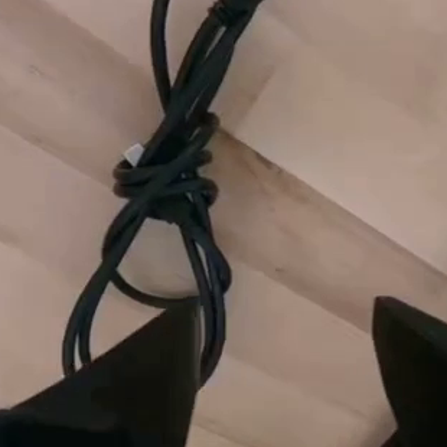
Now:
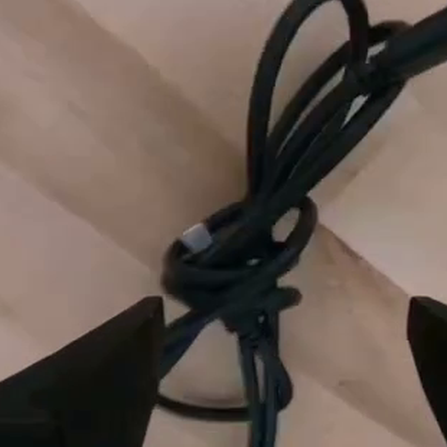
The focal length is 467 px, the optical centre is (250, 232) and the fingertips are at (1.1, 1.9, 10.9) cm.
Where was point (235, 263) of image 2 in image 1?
[159, 160]
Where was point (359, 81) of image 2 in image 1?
[215, 14]
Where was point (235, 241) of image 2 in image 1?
[154, 142]
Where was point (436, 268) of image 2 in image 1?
[337, 168]
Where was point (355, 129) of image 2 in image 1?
[220, 52]
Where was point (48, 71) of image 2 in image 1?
[12, 43]
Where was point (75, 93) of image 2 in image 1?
[35, 57]
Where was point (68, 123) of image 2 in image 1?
[33, 81]
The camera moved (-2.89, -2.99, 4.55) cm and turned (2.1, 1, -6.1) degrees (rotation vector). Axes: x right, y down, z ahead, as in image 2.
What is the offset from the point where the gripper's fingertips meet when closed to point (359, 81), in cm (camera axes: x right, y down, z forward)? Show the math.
Same point in image 1: (215, 14)
Lens distortion: small
Corrected for the turn = (215, 14) rotated by (-2.1, -1, 6.1) degrees = (230, 31)
Shift in x = 230 - 359 = -129 px
Pixels from centre = 230 - 250 = -20 px
Depth = (focal length × move right - pixels from centre × move ahead) / shift = (467 × (-2.89) - (-20) × 4.55) / (-129) = (-1349.63 - (-91)) / (-129) = -1258.63 / (-129) = 9.8 cm
Right of the camera = (x - centre x) × depth / focal length = (359 - 250) × 9.8 / 467 = 2.3 cm
Down from the camera = (y - centre y) × depth / focal length = (81 - 232) × 9.8 / 467 = -3.2 cm
From the fingertips = (right, down, depth) - fingertips = (2.3, -3.2, 9.8) - (1.1, 1.9, 10.9) = (1.2, -5.1, -1.1) cm
Between the fingers? no
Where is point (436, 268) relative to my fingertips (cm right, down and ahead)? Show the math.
Same point in image 1: (337, 168)
Lens distortion: small
Corrected for the turn = (337, 168) rotated by (-2.1, -1, 6.1) degrees = (334, 195)
Shift in x = 334 - 436 = -102 px
Pixels from centre = 334 - 250 = 84 px
Depth = (focal length × move right - pixels from centre × move ahead) / shift = (467 × (-2.89) - 84 × 4.55) / (-102) = (-1349.63 - 382.2) / (-102) = -1731.83 / (-102) = 17.0 cm
Right of the camera = (x - centre x) × depth / focal length = (436 - 250) × 17.0 / 467 = 6.8 cm
Down from the camera = (y - centre y) × depth / focal length = (268 - 232) × 17.0 / 467 = 1.3 cm
From the fingertips = (right, down, depth) - fingertips = (6.8, 1.3, 17.0) - (1.1, 1.9, 10.9) = (5.7, -0.6, 6.1) cm
Between the fingers? no
